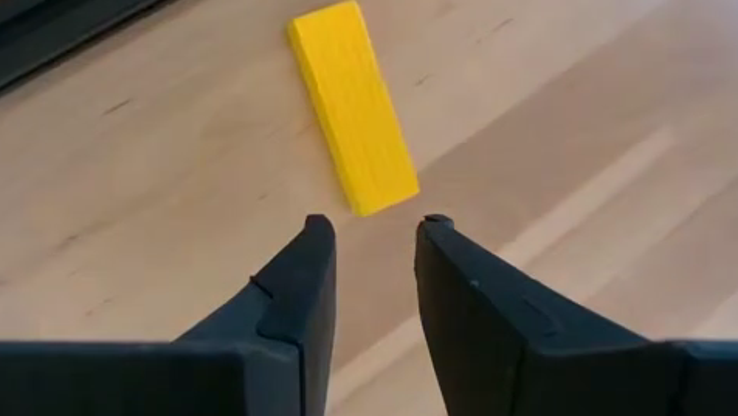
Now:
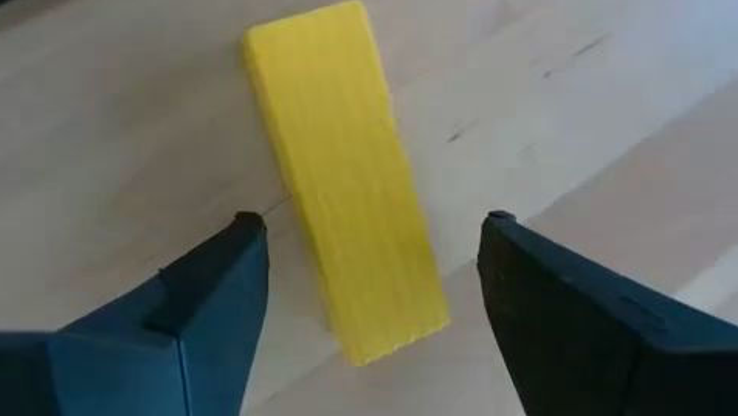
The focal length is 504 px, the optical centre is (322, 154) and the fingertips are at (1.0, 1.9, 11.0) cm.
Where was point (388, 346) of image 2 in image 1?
[383, 203]
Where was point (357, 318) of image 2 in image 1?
[363, 183]
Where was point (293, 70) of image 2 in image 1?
[319, 44]
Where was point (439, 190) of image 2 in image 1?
[411, 116]
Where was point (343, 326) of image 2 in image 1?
[354, 188]
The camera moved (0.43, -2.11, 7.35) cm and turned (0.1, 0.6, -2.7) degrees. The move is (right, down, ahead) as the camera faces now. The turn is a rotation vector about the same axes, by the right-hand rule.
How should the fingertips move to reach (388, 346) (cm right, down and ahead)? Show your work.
Match in image 1: (383, 203)
Lens distortion: small
With the camera's turn undone = (383, 203) rotated by (-0.1, -0.6, 2.7) degrees = (375, 207)
Shift in y = 207 - 346 = -139 px
Pixels from centre = 207 - 154 = 53 px
Depth = (focal length * move down - pixels from centre * move ahead) / shift = (504 * (-2.11) - 53 * 7.35) / (-139) = (-1063.44 - 389.55) / (-139) = -1452.99 / (-139) = 10.5 cm
Right of the camera = (x - centre x) * depth / focal length = (388 - 322) * 10.5 / 504 = 1.4 cm
Down from the camera = (y - centre y) * depth / focal length = (346 - 154) * 10.5 / 504 = 4.0 cm
From the fingertips = (right, down, depth) - fingertips = (1.4, 4.0, 10.5) - (1.0, 1.9, 11.0) = (0.4, 2.1, -0.5) cm
Is that point where the fingertips would close? maybe
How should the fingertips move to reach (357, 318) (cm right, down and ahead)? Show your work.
Match in image 1: (363, 183)
Lens distortion: small
With the camera's turn undone = (363, 183) rotated by (-0.1, -0.6, 2.7) degrees = (356, 186)
Shift in y = 186 - 318 = -132 px
Pixels from centre = 186 - 154 = 32 px
Depth = (focal length * move down - pixels from centre * move ahead) / shift = (504 * (-2.11) - 32 * 7.35) / (-132) = (-1063.44 - 235.2) / (-132) = -1298.64 / (-132) = 9.8 cm
Right of the camera = (x - centre x) * depth / focal length = (357 - 322) * 9.8 / 504 = 0.7 cm
Down from the camera = (y - centre y) * depth / focal length = (318 - 154) * 9.8 / 504 = 3.2 cm
From the fingertips = (right, down, depth) - fingertips = (0.7, 3.2, 9.8) - (1.0, 1.9, 11.0) = (-0.3, 1.3, -1.2) cm
Is that point where the fingertips would close? yes
